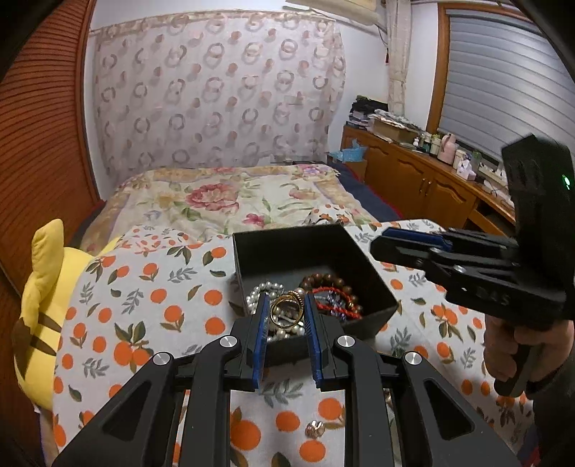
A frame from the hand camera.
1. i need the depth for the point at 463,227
41.6 inches
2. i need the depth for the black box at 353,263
9.3 inches
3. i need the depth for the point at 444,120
52.7 inches
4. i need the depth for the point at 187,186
42.1 inches
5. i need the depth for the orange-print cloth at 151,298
8.4 inches
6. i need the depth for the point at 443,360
7.0 inches
